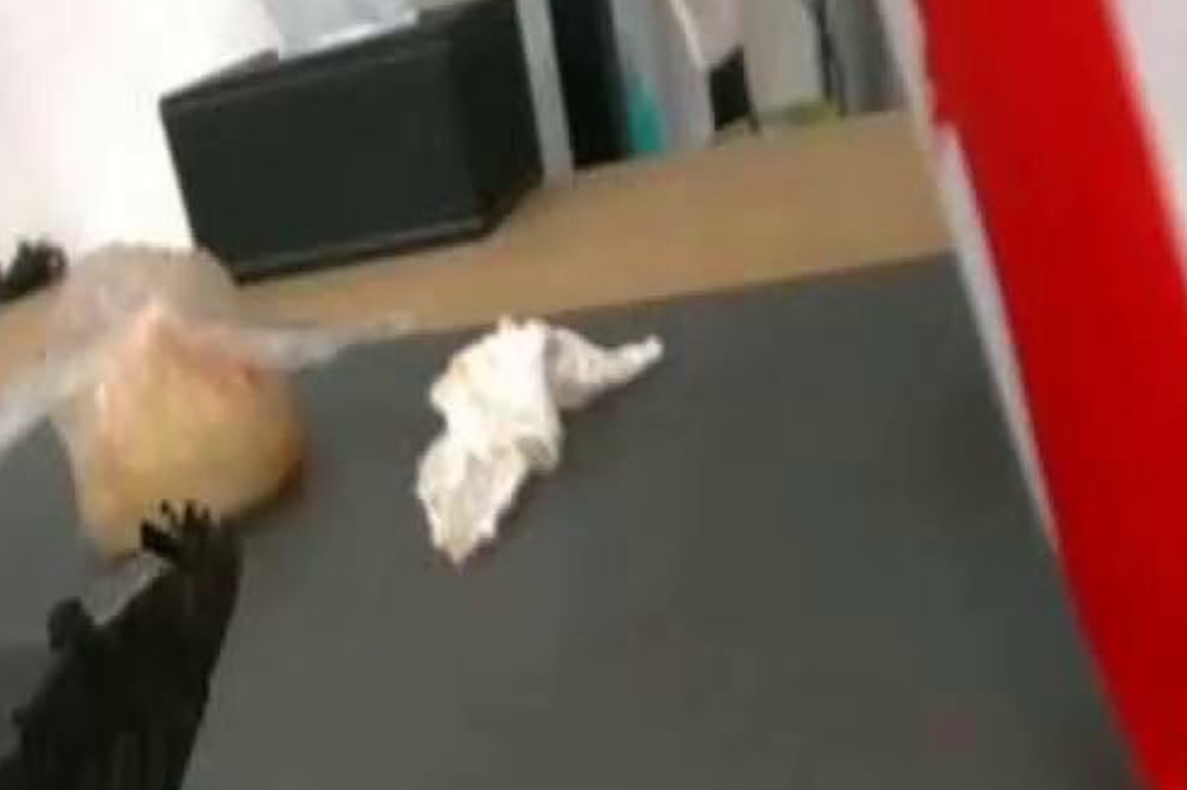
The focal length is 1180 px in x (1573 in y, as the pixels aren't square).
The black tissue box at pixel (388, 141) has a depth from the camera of 0.719 m.
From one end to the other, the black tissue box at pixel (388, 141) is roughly 0.229 m.
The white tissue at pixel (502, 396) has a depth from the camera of 0.429 m.
